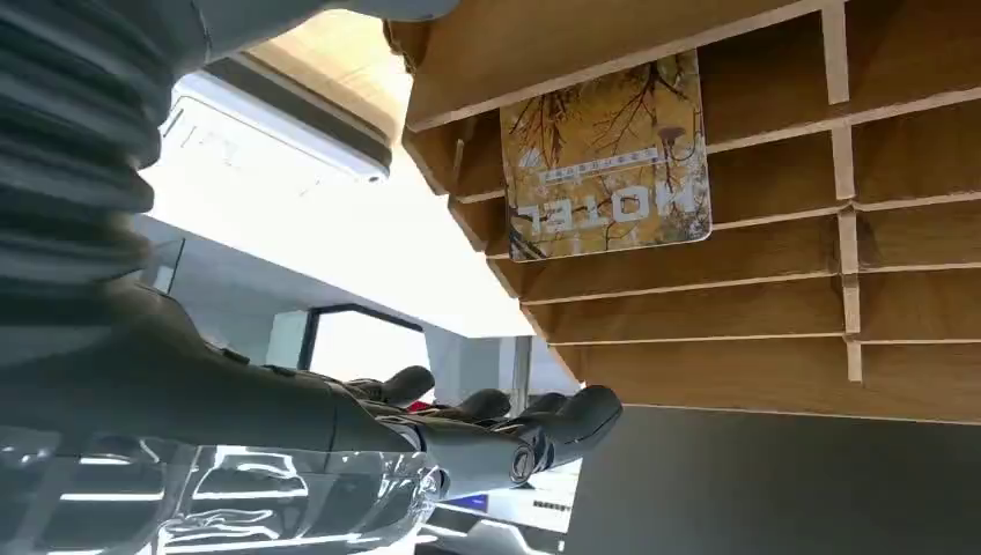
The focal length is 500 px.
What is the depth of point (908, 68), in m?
0.095
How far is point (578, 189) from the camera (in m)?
0.128
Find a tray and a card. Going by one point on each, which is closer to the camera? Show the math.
Tray: pixel (740, 301), depth ≈ 16.3 cm
Card: pixel (605, 162), depth ≈ 12.4 cm
Comparison: 12.4 < 16.3
Answer: card
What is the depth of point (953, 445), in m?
0.207
